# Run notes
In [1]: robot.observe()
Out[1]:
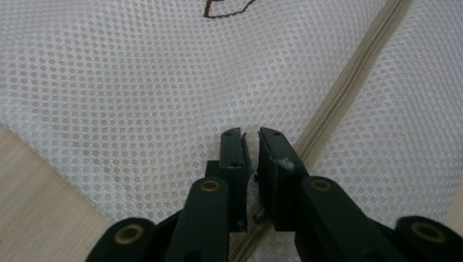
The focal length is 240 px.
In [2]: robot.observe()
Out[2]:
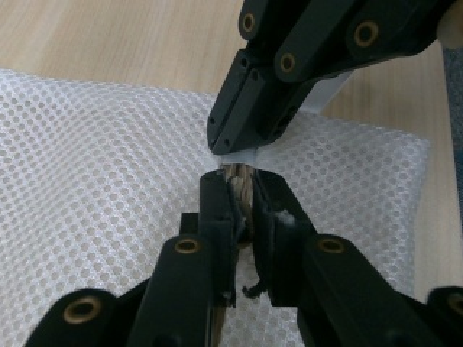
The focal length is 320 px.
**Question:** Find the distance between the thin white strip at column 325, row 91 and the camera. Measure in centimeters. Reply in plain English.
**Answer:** It's 13.1 centimetres away.

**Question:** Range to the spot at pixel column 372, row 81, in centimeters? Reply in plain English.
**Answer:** Maybe 14.9 centimetres.

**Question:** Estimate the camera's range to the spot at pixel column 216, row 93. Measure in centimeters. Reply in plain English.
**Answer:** It's about 13.6 centimetres away.

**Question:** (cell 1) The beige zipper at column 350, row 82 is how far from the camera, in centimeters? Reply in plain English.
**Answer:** 11.7 centimetres from the camera.

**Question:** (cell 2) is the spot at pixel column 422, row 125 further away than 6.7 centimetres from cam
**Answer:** Yep

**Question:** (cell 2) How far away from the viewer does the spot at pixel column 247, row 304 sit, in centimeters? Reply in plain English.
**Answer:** The spot at pixel column 247, row 304 sits about 9.4 centimetres away.

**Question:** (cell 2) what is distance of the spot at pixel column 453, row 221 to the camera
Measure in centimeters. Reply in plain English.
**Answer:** Maybe 12.6 centimetres.

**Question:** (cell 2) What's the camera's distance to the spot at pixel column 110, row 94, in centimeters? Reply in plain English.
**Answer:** The spot at pixel column 110, row 94 sits about 13.7 centimetres away.

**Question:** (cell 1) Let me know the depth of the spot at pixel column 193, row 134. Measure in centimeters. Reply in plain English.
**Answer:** Roughly 10.7 centimetres.

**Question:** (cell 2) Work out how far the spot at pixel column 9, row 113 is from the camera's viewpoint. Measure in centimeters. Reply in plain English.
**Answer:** Somewhere near 13.3 centimetres.

